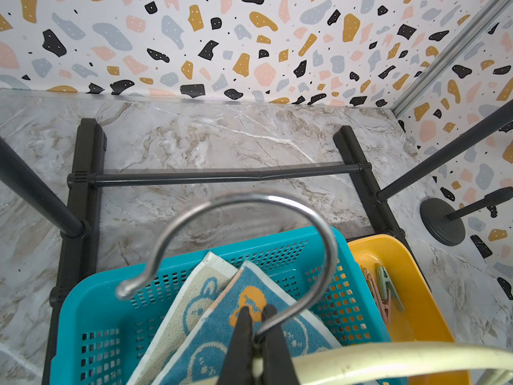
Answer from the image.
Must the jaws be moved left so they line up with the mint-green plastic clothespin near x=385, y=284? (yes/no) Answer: No.
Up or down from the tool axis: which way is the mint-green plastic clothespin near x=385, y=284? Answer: Down.
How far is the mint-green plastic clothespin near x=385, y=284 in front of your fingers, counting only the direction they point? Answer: Approximately 0.254 metres.
